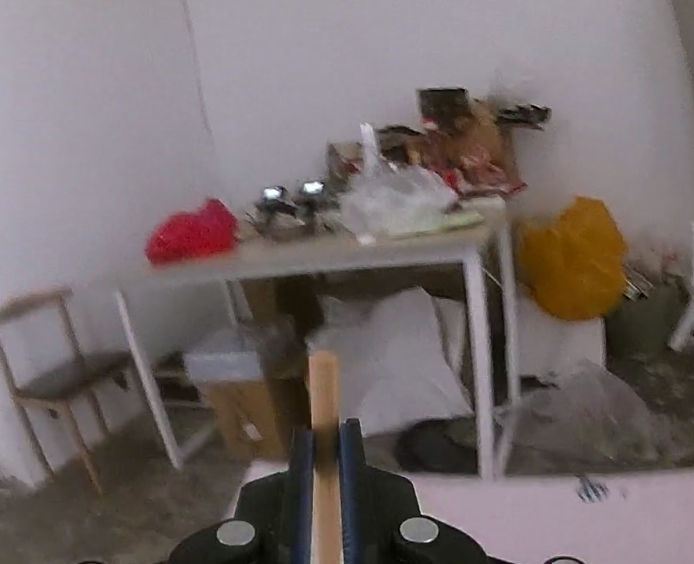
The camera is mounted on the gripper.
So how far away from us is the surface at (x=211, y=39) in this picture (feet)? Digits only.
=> 8.1
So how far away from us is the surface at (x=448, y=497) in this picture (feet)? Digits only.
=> 1.8
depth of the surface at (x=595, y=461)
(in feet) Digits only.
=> 3.7
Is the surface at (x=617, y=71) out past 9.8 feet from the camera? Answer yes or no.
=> No
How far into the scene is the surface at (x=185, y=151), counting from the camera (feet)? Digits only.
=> 8.1
